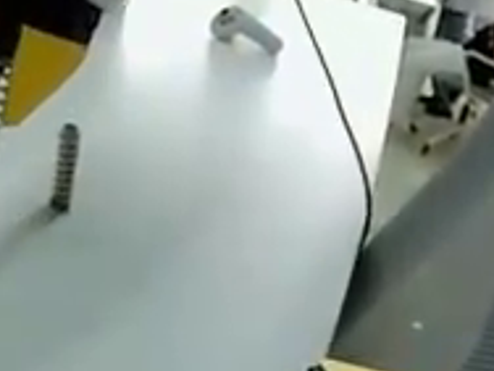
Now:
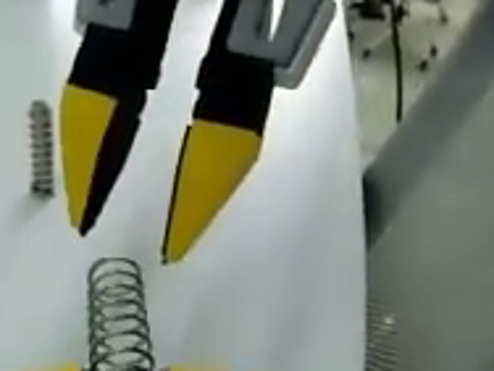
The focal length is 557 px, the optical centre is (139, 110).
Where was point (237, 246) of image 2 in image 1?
[222, 286]
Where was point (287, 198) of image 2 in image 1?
[282, 255]
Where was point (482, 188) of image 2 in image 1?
[462, 273]
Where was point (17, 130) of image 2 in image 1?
[52, 149]
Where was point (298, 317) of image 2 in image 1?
[258, 357]
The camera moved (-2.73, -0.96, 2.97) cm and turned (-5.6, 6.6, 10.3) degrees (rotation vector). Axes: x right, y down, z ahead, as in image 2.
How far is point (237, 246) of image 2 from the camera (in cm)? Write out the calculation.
In image 1: (222, 286)
Lens distortion: too large to triangulate
Estimated depth ≈ 29.4 cm
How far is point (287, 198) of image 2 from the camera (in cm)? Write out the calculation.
In image 1: (282, 255)
Lens distortion: too large to triangulate
Estimated depth ≈ 33.6 cm
